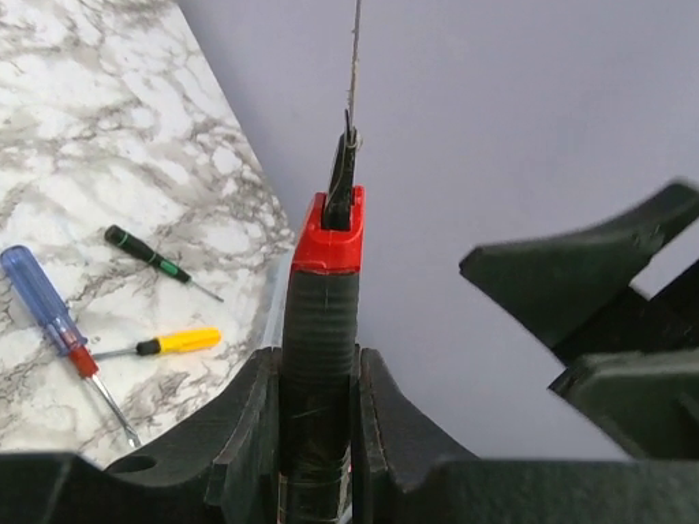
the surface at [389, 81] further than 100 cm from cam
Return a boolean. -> false
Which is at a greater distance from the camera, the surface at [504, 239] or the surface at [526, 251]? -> the surface at [504, 239]
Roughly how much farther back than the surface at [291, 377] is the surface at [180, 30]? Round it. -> approx. 65 cm
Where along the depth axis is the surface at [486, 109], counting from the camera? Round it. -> approx. 67 cm
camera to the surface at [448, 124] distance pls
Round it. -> approx. 69 cm
